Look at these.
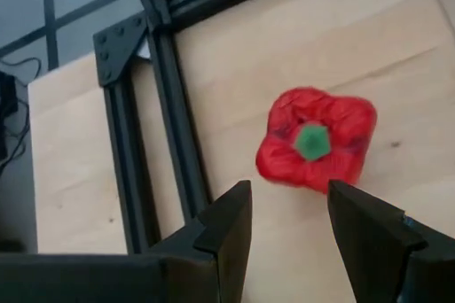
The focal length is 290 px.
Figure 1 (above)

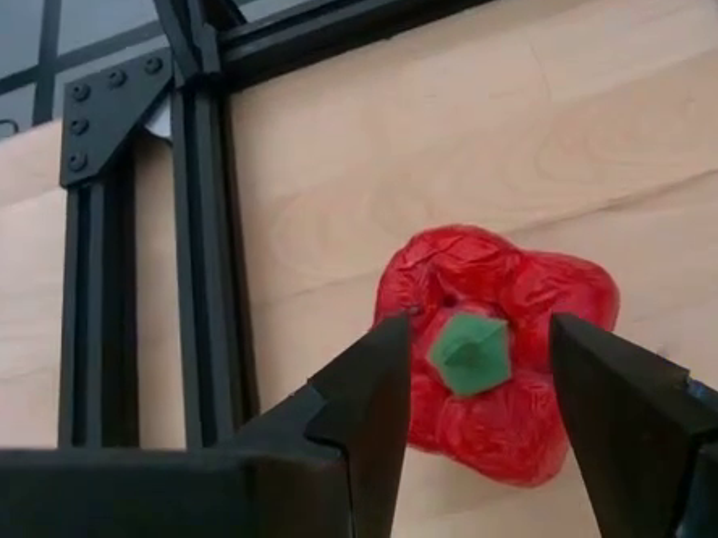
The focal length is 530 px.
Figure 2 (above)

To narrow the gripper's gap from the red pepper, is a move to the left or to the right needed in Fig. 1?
right
